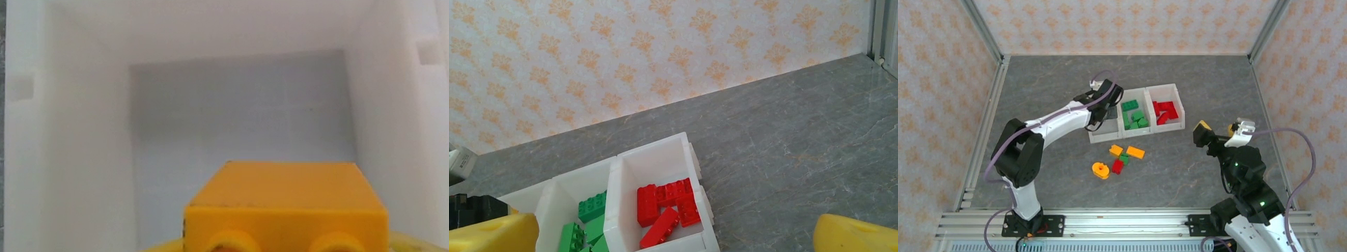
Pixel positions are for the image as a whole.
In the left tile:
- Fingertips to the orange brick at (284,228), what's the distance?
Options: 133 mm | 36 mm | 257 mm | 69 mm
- 36 mm
